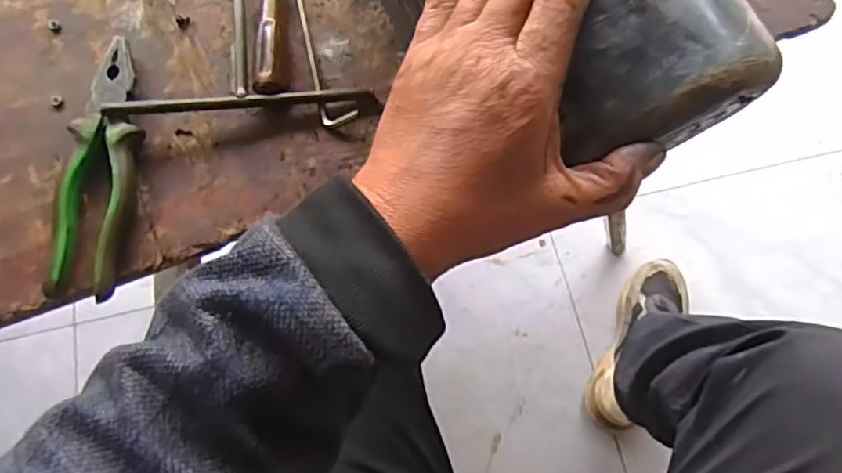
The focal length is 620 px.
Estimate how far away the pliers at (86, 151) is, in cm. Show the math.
Edges: (131, 54), (94, 296)
True size across the line of sight ≈ 17.7 cm
Size in the image = √((131 - 94)² + (296 - 54)²) = 245 px
Distance from the camera = focal length · true size / size in the image = 620 · 17.7 / 245 = 44.8 cm
